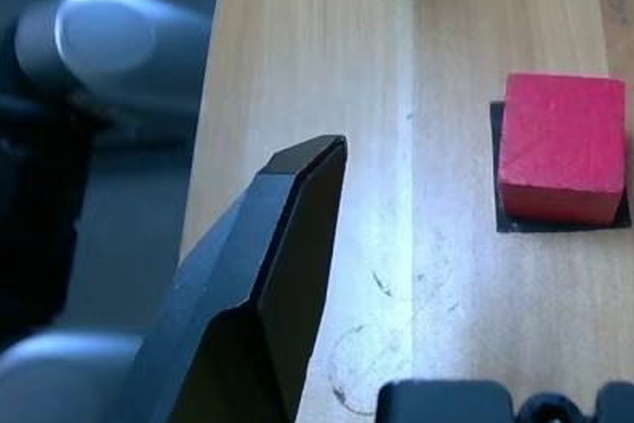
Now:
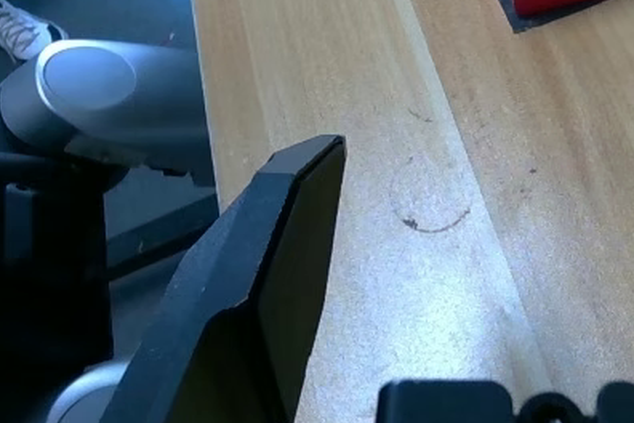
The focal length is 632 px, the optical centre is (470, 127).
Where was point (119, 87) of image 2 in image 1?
[134, 50]
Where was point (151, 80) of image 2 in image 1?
[168, 48]
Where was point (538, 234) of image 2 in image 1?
out of view
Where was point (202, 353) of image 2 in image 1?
on the gripper
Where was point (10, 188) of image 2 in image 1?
[2, 143]
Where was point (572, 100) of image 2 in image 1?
[525, 336]
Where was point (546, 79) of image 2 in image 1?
[509, 302]
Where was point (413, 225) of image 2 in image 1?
[340, 410]
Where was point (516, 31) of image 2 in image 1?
[498, 235]
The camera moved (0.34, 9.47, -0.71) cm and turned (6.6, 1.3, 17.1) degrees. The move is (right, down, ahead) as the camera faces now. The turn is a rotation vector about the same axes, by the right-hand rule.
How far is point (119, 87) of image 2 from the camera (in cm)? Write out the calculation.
In image 1: (134, 50)
Lens distortion: small
Without the rotation = (134, 50) rotated by (-6.6, -1.3, -17.1) degrees = (118, 227)
Parallax in y = 227 - 87 = 140 px
Pixels from centre = 227 - 127 = 100 px
Depth = (focal length * move down - pixels from centre * move ahead) / parallax = (632 * 9.47 - 100 * (-0.71)) / 140 = (5985.04 - (-71)) / 140 = 6056.04 / 140 = 43.3 cm
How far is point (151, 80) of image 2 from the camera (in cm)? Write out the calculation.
In image 1: (168, 48)
Lens distortion: small
Without the rotation = (168, 48) rotated by (-6.6, -1.3, -17.1) degrees = (151, 215)
Parallax in y = 215 - 80 = 135 px
Pixels from centre = 215 - 127 = 88 px
Depth = (focal length * move down - pixels from centre * move ahead) / parallax = (632 * 9.47 - 88 * (-0.71)) / 135 = (5985.04 - (-62.48)) / 135 = 6047.52 / 135 = 44.8 cm
